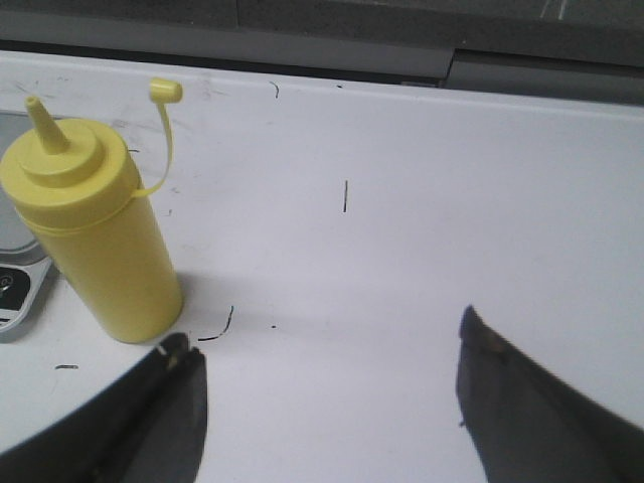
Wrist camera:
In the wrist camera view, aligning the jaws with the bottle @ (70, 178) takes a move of 11.7 cm left and 1.2 cm up.
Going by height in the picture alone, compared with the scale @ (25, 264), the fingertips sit lower.
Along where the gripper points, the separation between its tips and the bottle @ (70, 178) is 12.8 cm.
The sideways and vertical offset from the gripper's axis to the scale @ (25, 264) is 21.8 cm left and 8.0 cm down.
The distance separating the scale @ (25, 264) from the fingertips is 33.3 cm.
